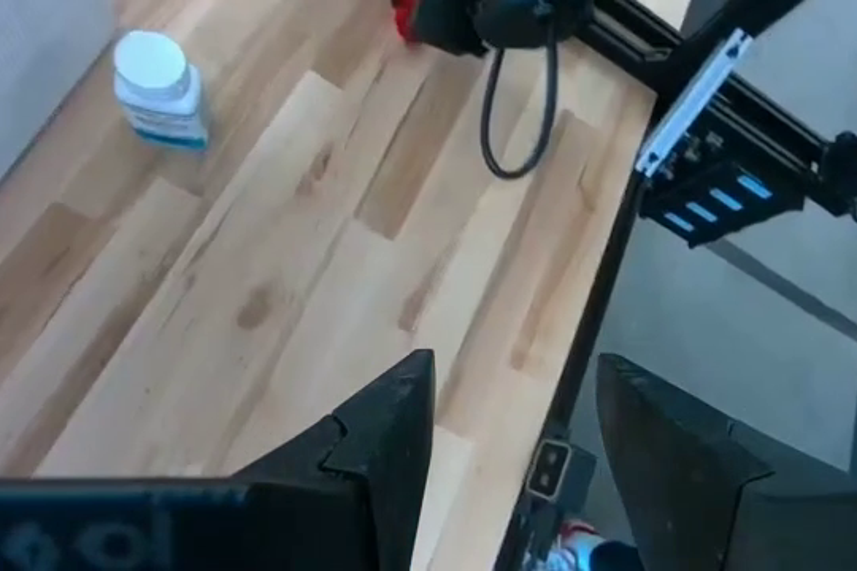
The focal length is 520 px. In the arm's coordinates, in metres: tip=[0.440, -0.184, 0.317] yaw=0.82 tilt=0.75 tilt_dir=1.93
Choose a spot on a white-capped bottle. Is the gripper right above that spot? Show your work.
White-capped bottle: pixel (157, 80)
Where the gripper would land: (334, 431)
Error right in the image ≈ -0.137 m
Error up in the image ≈ 0.204 m
Image right, in the arm's axes = (cos(yaw), sin(yaw)) = (cos(0.82), sin(0.82)) = (0.682, 0.731)
Image up, in the arm's axes = (-sin(yaw), cos(yaw)) = (-0.731, 0.682)
Move = error right × image right + error up × image up = -0.137 × (0.682, 0.731) + 0.204 × (-0.731, 0.682) = (-0.243, 0.039) m
Goal = tip + move = (0.440, -0.184) + (-0.243, 0.039) = (0.197, -0.145) m
Length of the move = √((-0.243)² + 0.039²) = 0.246 m
Lined up (within 0.02 m)? 0.246 ≥ 0.02, so no
